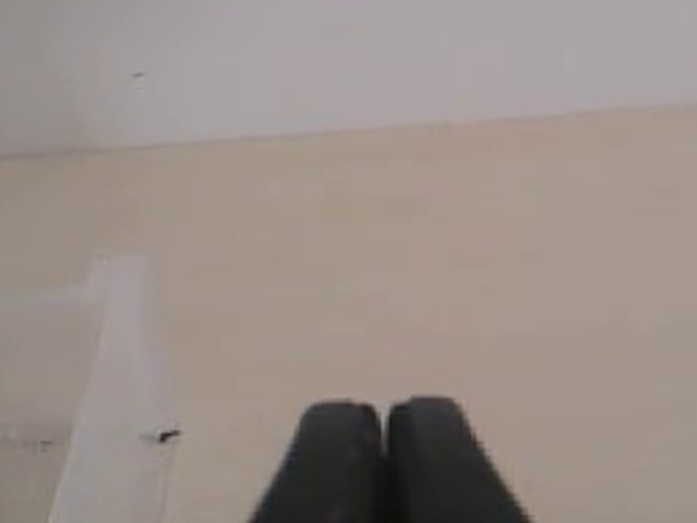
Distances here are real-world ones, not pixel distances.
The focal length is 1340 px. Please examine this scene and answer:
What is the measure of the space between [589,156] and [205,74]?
0.649 feet

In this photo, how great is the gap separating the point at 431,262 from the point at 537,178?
0.09 meters

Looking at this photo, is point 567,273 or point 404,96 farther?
point 404,96

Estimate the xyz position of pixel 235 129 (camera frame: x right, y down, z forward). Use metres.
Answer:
(-0.059, -0.069, 0.698)

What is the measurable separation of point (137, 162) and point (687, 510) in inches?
14.42

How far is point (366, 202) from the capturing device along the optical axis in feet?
2.06

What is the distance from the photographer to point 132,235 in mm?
625

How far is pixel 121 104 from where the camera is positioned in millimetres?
691

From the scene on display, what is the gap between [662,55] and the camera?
668 millimetres

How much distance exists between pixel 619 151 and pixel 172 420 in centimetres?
27.1

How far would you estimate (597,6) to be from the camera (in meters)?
0.65

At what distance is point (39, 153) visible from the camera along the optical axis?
2.329ft

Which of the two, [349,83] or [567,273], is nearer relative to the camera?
[567,273]

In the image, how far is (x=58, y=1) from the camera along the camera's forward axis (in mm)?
656

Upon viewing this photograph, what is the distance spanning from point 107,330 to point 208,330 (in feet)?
0.36

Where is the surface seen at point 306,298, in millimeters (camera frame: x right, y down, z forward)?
(-17, 15, 558)

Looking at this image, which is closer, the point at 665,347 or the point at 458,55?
the point at 665,347

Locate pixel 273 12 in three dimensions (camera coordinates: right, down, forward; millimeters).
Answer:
(-37, -123, 657)

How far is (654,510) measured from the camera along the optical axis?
1.396ft

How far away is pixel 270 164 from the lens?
2.208ft

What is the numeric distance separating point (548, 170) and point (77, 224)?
226 millimetres
